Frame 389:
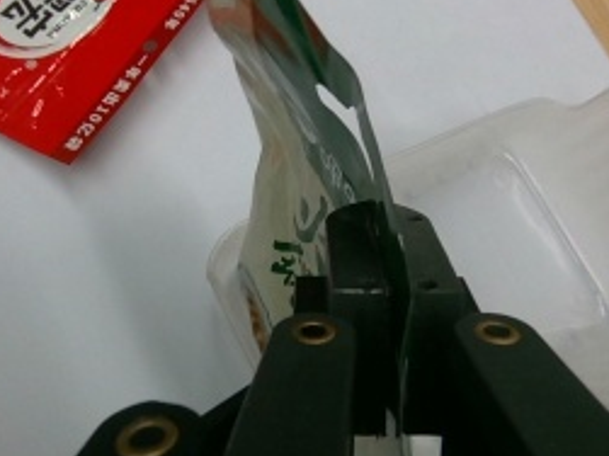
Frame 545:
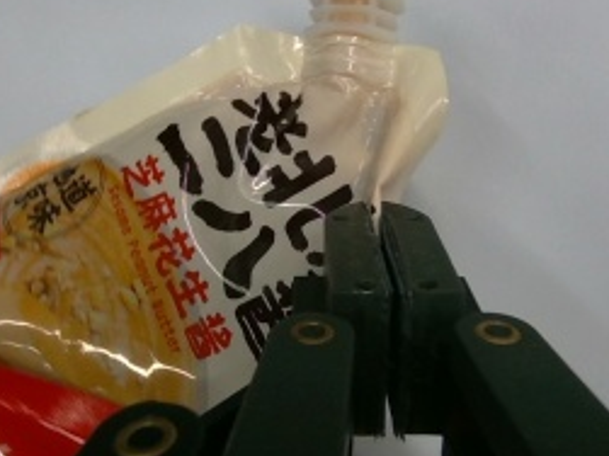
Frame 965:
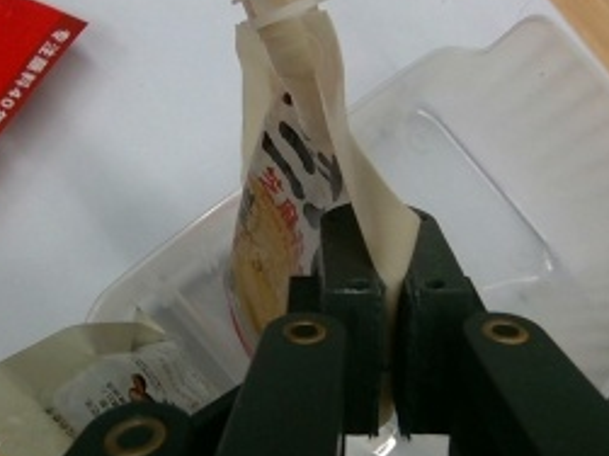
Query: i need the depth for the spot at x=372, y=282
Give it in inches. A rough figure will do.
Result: 3
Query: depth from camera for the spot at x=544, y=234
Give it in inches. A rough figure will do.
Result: 12
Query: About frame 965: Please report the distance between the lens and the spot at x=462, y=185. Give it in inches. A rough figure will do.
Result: 12
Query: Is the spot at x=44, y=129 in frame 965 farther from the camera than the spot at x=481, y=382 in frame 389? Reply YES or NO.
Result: YES
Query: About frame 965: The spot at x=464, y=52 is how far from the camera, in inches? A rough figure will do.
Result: 10
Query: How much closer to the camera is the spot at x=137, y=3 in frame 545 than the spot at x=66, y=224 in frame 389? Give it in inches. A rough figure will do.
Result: 3
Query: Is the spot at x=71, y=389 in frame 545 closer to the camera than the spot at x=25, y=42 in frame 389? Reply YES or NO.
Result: YES
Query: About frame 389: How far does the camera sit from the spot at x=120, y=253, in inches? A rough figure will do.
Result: 10
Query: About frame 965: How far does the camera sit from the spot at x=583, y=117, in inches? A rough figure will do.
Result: 9
